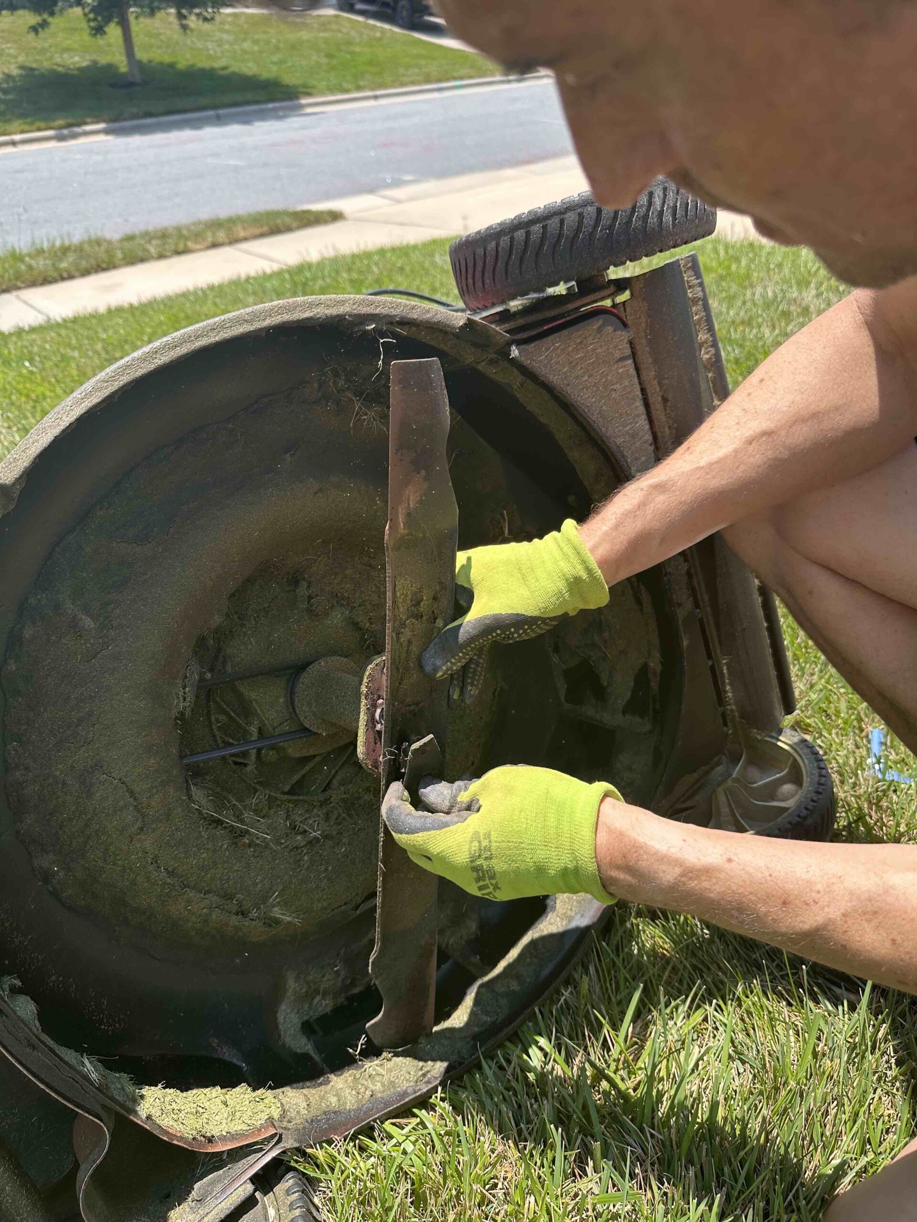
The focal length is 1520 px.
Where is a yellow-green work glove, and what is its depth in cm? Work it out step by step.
Pixel: (505, 832)
Opposite edges: (385, 820), (593, 840)
Size in the image = sqrt((593 - 385)**2 + (840 - 820)**2) = 209 px
Physical size ~ 16.0 cm
Distance from the camera = focal length * physical size / size in the image = 1520 * 16.0 / 209 = 116.4 cm
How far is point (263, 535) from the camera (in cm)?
123.0
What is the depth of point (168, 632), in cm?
119.8
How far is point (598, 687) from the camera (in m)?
1.447
